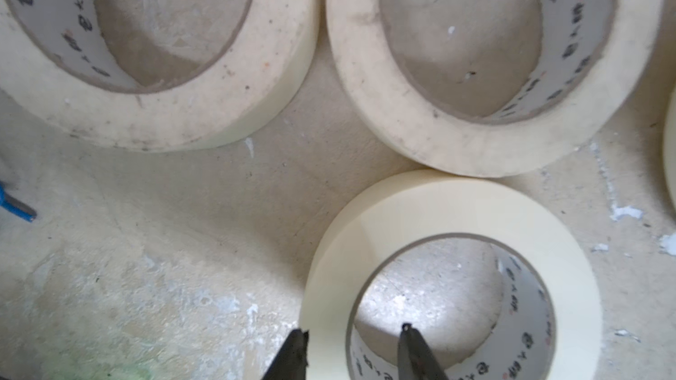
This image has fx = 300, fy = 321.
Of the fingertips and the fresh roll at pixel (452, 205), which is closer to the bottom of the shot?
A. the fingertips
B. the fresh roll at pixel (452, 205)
A
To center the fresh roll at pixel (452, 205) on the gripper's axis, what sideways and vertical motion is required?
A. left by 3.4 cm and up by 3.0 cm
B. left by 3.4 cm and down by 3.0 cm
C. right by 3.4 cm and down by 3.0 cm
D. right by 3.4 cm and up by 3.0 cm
D
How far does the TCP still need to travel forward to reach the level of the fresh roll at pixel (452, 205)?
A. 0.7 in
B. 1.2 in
B
